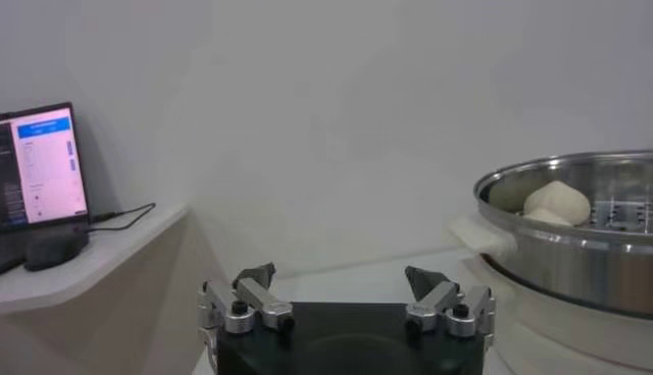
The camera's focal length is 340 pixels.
I need to know: is pixel [23, 227] over 29 centimetres from the camera? Answer yes or no.
Yes.
From where this photo was taken, how far away is pixel [380, 194], in centimetres?
70.2 centimetres.
I want to know how far pixel [120, 159] is from the camera. Give it in centimetres.
69.6 centimetres.
Give me the depth of pixel [211, 99]. Give it in centimetres.
66.0 centimetres.
How far into the scene is pixel [101, 98], counting from the camera, in centimetres?
66.6 centimetres.
How far away from the viewer does pixel [154, 71] sit, in centimetres?
65.0 centimetres.
